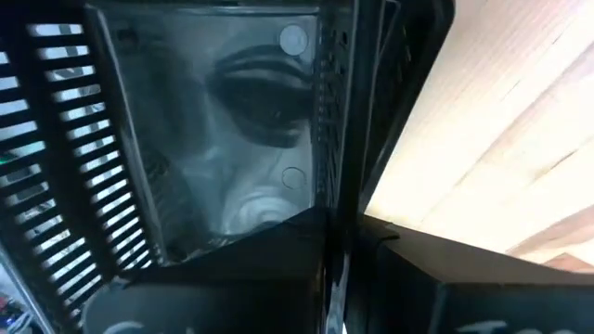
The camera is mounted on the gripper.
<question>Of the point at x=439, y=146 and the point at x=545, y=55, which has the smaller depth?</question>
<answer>the point at x=545, y=55</answer>
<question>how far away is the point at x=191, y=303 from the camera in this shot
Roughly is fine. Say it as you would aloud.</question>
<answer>four centimetres</answer>
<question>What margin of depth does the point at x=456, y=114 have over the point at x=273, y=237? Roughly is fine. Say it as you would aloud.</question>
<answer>seven centimetres</answer>
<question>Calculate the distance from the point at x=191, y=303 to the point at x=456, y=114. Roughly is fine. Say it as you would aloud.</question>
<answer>fourteen centimetres</answer>
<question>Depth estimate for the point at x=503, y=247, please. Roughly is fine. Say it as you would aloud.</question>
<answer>eighteen centimetres</answer>
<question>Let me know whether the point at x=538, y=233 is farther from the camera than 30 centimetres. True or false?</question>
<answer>false</answer>
